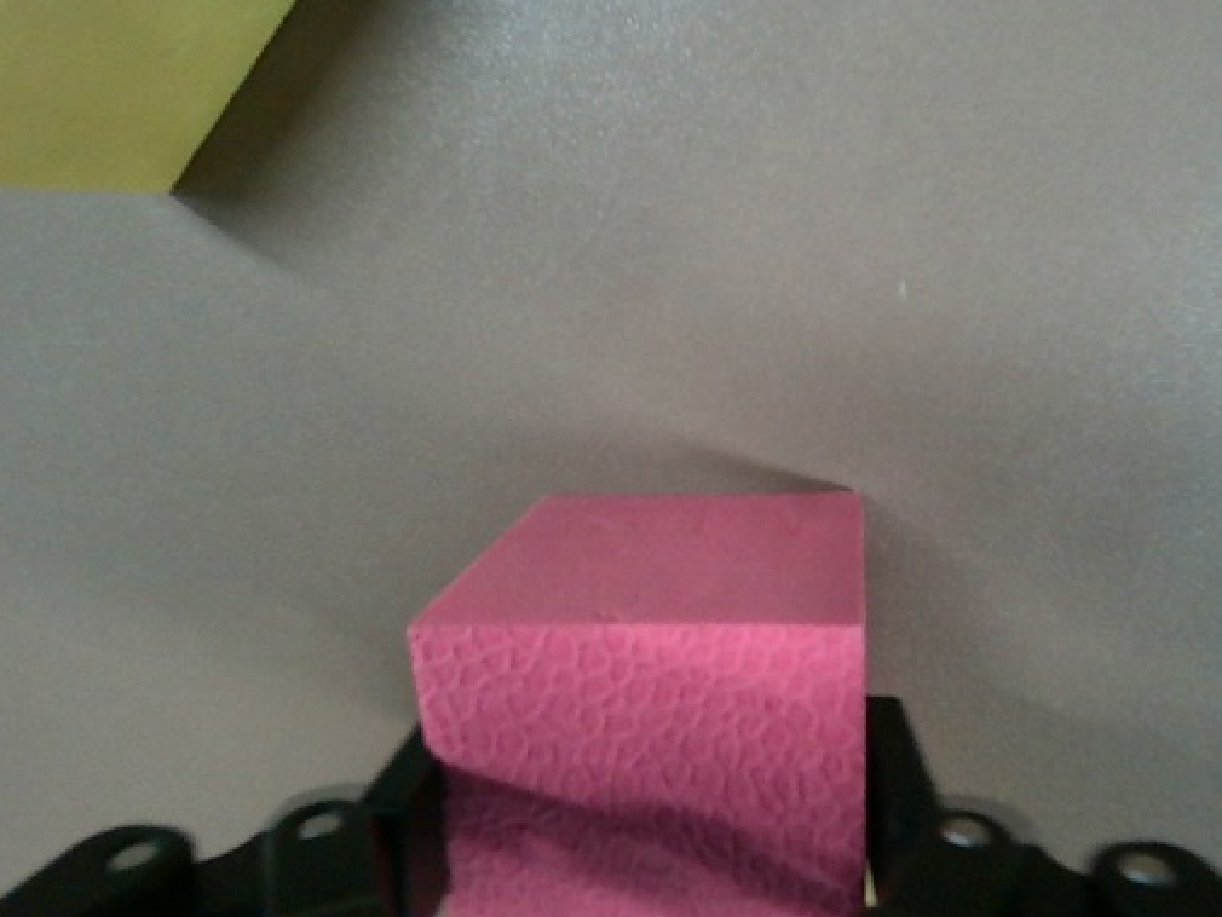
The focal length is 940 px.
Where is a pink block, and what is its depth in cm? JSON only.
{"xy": [642, 668], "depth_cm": 12.4}
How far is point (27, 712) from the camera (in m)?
0.207
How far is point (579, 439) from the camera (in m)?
0.179
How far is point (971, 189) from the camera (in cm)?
16.1
